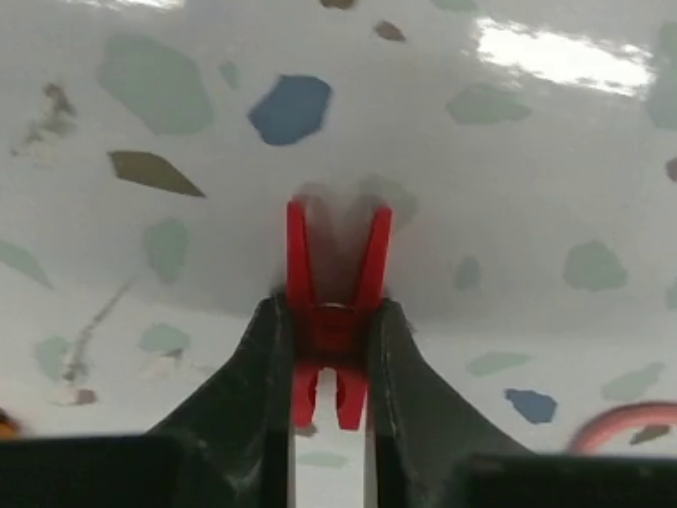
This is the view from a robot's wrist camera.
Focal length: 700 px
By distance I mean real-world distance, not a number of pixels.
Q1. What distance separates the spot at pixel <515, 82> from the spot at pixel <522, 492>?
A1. 9.9 cm.

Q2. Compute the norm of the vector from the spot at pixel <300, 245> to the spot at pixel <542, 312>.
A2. 5.5 cm.

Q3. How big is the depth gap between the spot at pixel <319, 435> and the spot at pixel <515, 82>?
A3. 5.8 cm.

